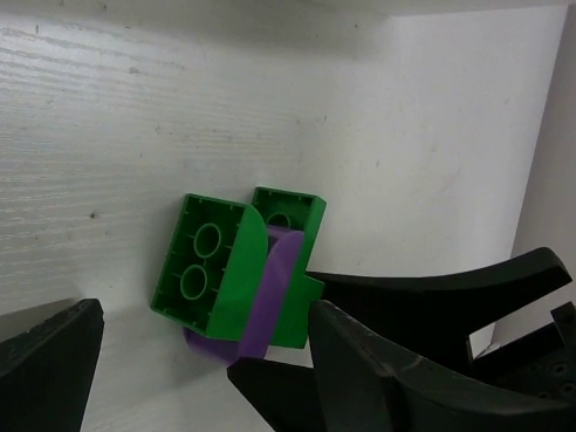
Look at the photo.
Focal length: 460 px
Question: How far should I advance the hand so its fingertips are level with the green lego near [214, 265]?
A) 1.6 inches
B) 3.1 inches
C) 0.8 inches
Answer: C) 0.8 inches

